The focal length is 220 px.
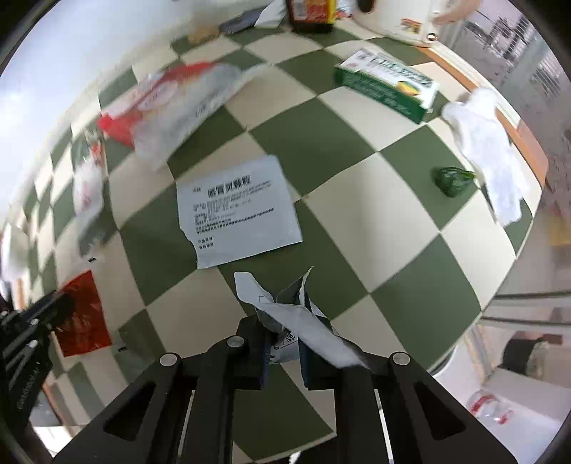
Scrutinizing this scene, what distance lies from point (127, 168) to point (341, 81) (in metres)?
0.244

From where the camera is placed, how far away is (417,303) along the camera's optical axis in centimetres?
13.2

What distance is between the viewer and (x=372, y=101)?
0.168 meters

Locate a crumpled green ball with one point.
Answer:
[451, 180]

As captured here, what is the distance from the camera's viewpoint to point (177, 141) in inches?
7.17

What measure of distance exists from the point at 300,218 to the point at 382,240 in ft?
0.196

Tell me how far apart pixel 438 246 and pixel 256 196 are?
0.471ft

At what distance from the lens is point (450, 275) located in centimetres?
13.2

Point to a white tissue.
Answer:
(489, 150)

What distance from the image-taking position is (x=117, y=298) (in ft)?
0.523

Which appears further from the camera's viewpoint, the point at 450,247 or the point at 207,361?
the point at 450,247

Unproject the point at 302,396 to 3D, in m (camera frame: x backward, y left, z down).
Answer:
(-0.130, -0.013, 0.109)

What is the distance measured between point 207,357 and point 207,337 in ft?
0.284

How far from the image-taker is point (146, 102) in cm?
20.7

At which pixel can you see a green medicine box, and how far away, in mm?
[385,86], 147 mm

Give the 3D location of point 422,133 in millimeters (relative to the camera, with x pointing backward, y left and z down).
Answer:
(-156, -127, -100)

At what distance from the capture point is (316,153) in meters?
0.162

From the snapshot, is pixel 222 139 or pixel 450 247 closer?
pixel 450 247

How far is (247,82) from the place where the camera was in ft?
0.623

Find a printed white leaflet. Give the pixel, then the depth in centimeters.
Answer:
[239,218], 15.9 centimeters

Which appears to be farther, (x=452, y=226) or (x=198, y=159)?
(x=198, y=159)
